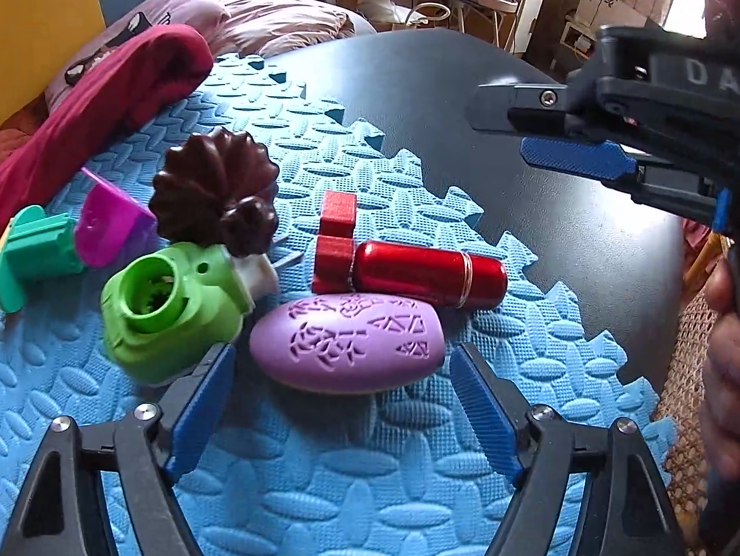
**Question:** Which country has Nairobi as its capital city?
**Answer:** Kenya

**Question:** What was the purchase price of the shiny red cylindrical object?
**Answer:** The price of the shiny red cylindrical object cannot be determined from the photo.

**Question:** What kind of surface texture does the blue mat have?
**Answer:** The blue mat has a textured surface with a repeating pattern of raised oval shapes.

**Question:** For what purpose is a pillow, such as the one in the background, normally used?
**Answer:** Supporting the head while resting

